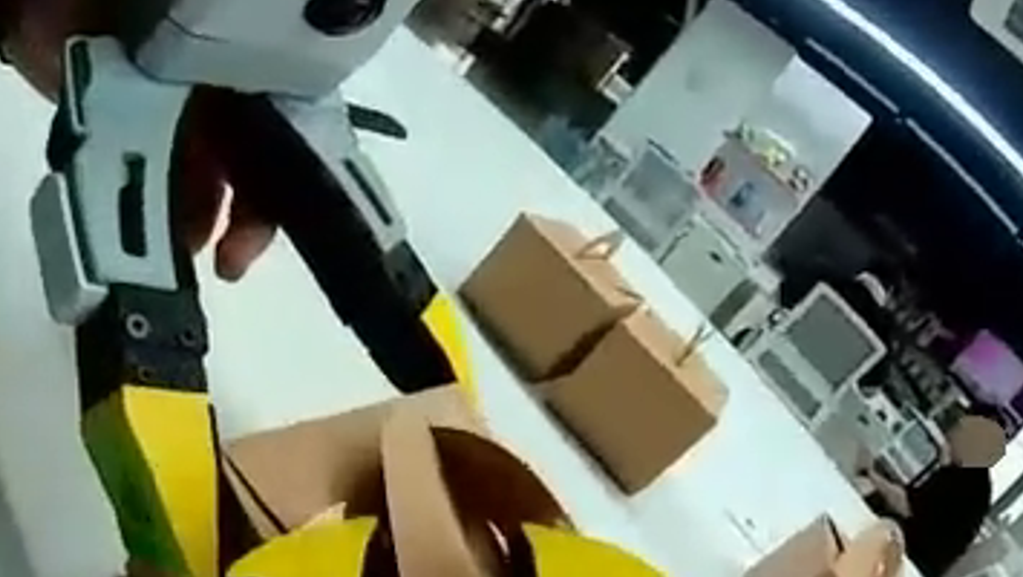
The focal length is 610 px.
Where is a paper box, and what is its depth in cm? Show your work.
Pixel: (543, 292)
Endpoints: (505, 234), (598, 337)
Span in pixels = √((598 − 505)² + (337 − 234)²) = 139 px
Real span ≈ 10.1 cm
Depth = focal length × real span ÷ span in pixels = 610 × 10.1 ÷ 139 = 44.3 cm
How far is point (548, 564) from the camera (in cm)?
9.3
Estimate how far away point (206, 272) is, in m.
0.296
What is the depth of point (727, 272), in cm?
295.2
